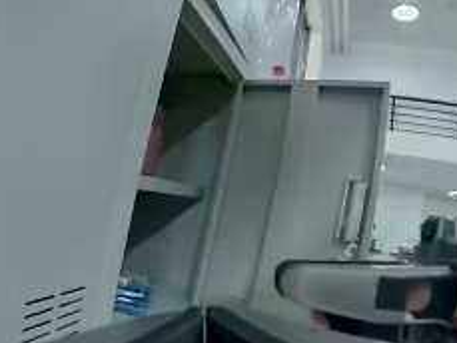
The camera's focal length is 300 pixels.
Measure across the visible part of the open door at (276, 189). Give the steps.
Physical size ~ 25.5 cm
Opposite edges: (217, 180), (371, 204)
Size in the image = sqrt((371 - 217)**2 + (204 - 180)**2) = 156 px
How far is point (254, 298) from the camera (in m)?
0.461
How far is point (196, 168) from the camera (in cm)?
58.8
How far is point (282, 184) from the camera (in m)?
0.475
